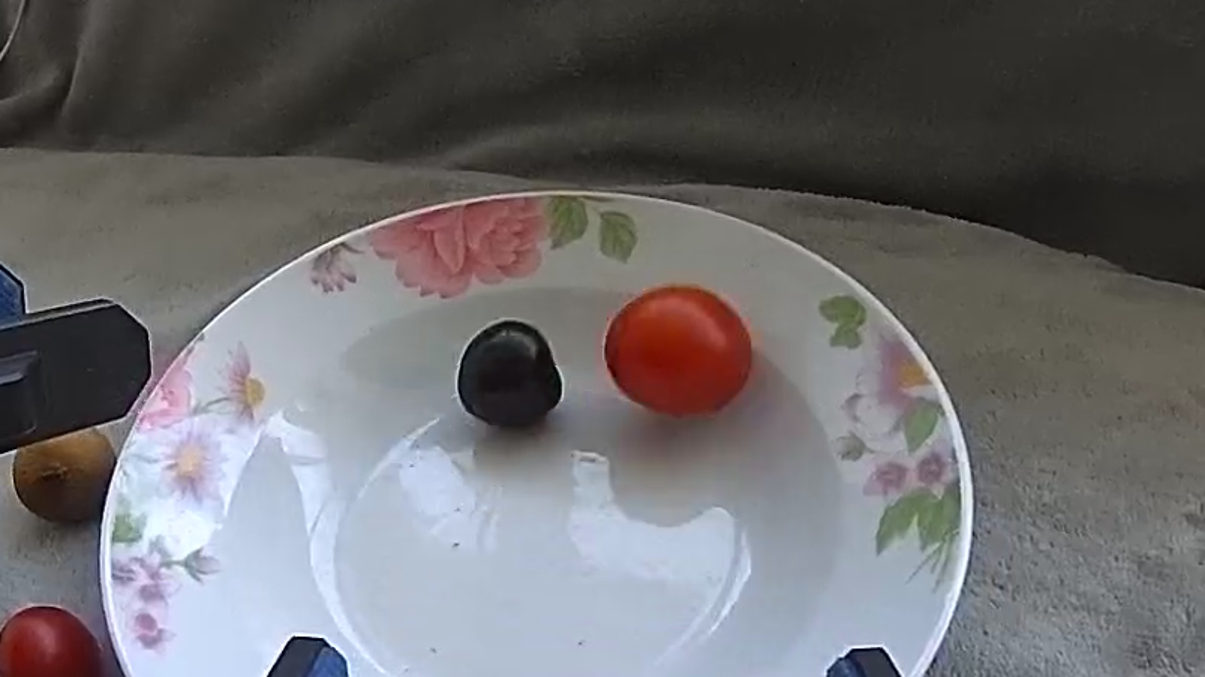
For a close-range photo scan at the same distance, which of the white flowered plate @ (x=917, y=529) or the dark plum would take more shots to cover completely?
The white flowered plate

Which should you avoid if you want the smaller object, the white flowered plate @ (x=917, y=529) or the dark plum?
The white flowered plate

Rotating the picture 90 degrees counterclockwise, which would sit farther left, the small red tomato @ (x=48, y=664) or the dark plum?
The dark plum

Is the claim 'the white flowered plate @ (x=917, y=529) is not on the left side of the photo' correct?
Yes

If the small red tomato @ (x=48, y=664) had been mistakenly moved to exactly where the dark plum is, which way would it need to go back in the image, left or right?
Left

Shifting the small red tomato @ (x=48, y=664) which way, right or left in the camera view, would widen the horizontal gap between it and the dark plum?
Left

